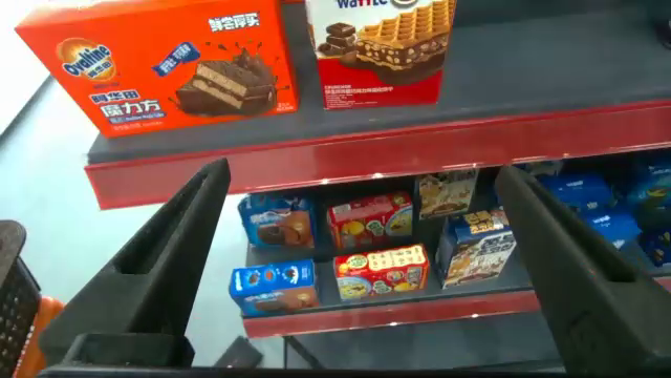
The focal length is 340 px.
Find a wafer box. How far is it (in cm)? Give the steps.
Location: (381, 38)
Opposite edges: (317, 54), (445, 54)
Size in the image = 445 - 317 = 128 px
Physical size ≈ 9.5 cm
Depth = focal length · physical size / size in the image = 340 · 9.5 / 128 = 25.2 cm
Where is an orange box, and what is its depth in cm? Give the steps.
Location: (164, 64)
Opposite edges: (51, 70), (289, 62)
Size in the image = √((289 - 51)² + (70 - 62)²) = 238 px
Physical size ≈ 17.2 cm
Depth = focal length · physical size / size in the image = 340 · 17.2 / 238 = 24.6 cm
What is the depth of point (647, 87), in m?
0.280
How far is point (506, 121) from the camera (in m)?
0.275
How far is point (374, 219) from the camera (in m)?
0.608
